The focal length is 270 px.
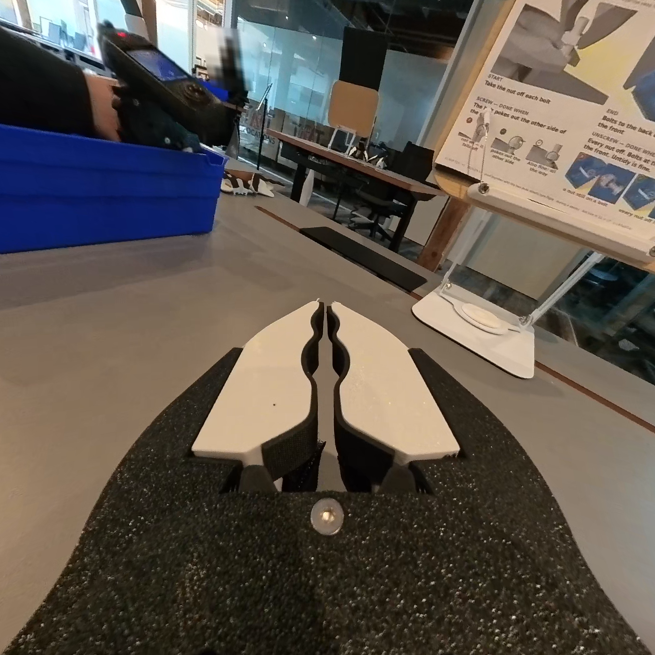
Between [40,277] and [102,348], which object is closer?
[102,348]

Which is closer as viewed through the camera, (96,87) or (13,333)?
(13,333)

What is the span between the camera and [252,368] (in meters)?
0.086

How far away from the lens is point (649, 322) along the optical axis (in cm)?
213.7

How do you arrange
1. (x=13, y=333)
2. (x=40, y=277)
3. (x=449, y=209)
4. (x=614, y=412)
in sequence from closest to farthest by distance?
(x=13, y=333), (x=40, y=277), (x=614, y=412), (x=449, y=209)

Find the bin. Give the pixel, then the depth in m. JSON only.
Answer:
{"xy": [106, 191], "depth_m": 0.271}

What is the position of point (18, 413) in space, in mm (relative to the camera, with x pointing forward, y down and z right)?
(146, 46, -164)

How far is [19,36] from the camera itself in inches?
9.62

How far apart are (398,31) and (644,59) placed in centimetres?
475.1

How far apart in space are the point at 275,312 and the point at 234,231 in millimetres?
219

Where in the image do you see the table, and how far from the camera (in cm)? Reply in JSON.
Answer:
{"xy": [142, 319], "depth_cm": 22.7}

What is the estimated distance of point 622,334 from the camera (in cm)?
237.5

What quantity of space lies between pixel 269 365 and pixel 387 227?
4.257 metres

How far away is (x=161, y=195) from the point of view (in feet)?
1.035

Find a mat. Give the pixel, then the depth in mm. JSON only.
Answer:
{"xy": [361, 253], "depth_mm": 538}

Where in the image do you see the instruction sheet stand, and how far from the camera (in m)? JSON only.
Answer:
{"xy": [478, 340], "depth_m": 0.373}

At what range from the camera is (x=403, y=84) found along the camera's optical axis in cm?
344.7

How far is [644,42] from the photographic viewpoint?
283mm

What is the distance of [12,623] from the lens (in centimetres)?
9.4

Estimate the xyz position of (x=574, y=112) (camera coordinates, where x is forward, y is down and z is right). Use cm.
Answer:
(30.7, -24.0, 27.6)

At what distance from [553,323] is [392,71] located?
11.722ft
